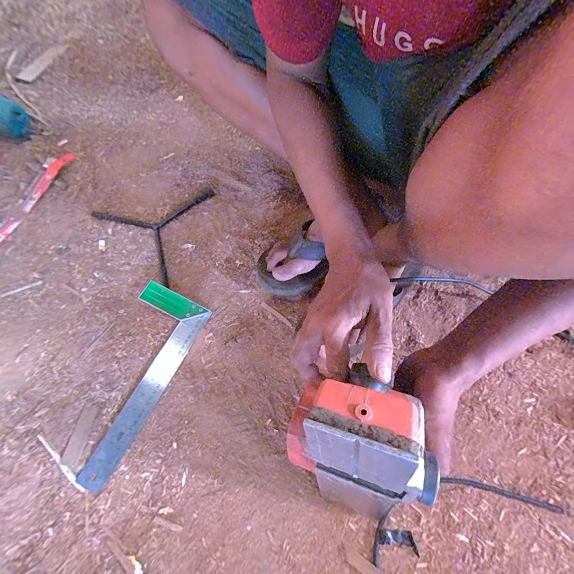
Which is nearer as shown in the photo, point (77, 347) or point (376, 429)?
point (376, 429)

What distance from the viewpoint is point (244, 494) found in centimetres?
40.2

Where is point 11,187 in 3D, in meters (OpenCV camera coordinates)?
(-0.643, -0.232, 0.657)

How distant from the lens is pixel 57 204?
2.042 ft

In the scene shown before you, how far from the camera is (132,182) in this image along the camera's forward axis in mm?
652

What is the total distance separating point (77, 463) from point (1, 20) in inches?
55.70

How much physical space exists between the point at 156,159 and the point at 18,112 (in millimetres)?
388

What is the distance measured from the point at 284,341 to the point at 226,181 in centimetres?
39.3

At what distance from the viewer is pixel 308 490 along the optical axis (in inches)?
15.74

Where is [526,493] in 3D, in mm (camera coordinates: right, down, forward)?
(331, 286, 390)

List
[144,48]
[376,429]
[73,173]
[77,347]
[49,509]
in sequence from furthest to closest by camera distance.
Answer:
[144,48]
[73,173]
[77,347]
[49,509]
[376,429]

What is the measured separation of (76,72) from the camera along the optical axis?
0.83 metres

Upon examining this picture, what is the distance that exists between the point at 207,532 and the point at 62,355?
14.44 inches

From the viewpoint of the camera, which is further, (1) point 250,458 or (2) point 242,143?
(2) point 242,143

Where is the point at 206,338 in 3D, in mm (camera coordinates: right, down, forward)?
(-140, 89, 488)

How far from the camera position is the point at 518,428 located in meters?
0.42

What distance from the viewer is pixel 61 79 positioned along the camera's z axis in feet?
2.65

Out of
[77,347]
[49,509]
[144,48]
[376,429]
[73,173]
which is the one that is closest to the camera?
[376,429]

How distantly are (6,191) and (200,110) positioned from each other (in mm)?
496

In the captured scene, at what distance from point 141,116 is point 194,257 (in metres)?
0.49

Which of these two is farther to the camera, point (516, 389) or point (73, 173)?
point (73, 173)

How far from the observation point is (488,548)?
36.6cm

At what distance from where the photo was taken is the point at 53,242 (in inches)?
23.17
